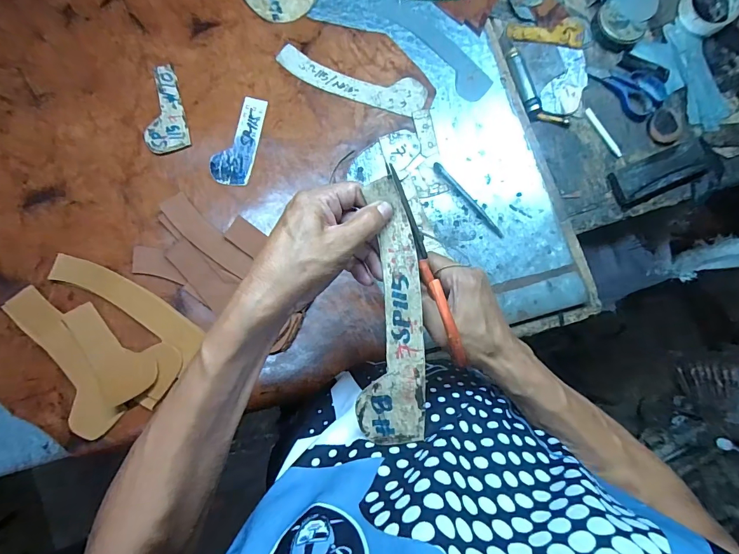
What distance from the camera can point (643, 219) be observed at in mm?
882

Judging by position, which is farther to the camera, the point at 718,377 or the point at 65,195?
the point at 718,377

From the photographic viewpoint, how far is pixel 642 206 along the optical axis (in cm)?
57.6

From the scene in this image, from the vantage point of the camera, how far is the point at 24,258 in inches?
18.31

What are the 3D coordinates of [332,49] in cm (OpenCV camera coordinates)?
(-5.2, -31.8, 54.2)

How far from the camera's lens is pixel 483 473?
0.259 meters

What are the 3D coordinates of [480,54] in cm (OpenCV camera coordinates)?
(16.0, -32.0, 55.9)

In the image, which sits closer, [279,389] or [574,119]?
[279,389]

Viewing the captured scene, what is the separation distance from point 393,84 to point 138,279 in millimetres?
420

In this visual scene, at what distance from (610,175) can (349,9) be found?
0.448 meters

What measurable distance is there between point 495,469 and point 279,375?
27.7cm

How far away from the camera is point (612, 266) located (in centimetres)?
106.0

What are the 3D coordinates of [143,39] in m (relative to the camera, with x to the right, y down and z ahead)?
(-0.305, -0.321, 0.525)

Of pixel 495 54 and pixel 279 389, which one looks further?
pixel 495 54

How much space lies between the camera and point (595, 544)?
19.9cm

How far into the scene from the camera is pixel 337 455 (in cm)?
30.5

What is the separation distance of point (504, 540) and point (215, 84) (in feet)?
1.905

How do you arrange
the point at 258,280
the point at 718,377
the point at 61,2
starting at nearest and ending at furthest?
the point at 258,280, the point at 61,2, the point at 718,377

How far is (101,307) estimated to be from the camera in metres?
0.465

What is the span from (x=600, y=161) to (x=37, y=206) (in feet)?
2.498

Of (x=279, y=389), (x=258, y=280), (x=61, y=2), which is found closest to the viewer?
(x=258, y=280)

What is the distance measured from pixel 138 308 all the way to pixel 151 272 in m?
0.046

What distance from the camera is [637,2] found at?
58.9 centimetres
